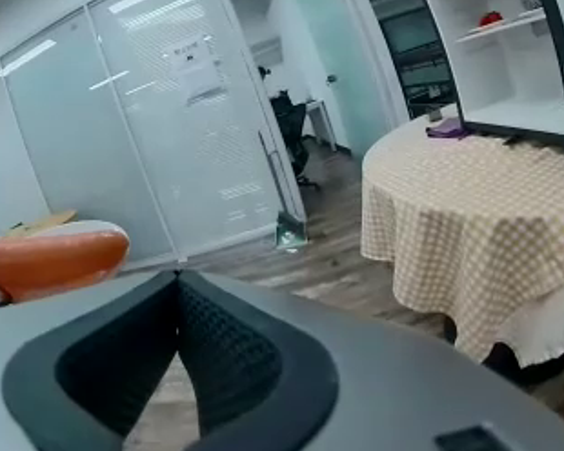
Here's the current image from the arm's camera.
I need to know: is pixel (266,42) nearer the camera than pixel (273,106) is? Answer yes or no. No.
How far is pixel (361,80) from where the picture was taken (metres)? Approximately 2.08m.
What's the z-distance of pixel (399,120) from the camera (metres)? It's roughly 2.00m from the lens.
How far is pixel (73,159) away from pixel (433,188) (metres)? roughly 2.25m
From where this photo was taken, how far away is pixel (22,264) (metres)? Approximately 0.15m.
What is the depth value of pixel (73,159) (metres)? The depth is 1.70m.
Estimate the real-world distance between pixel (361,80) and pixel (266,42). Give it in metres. ~2.13m
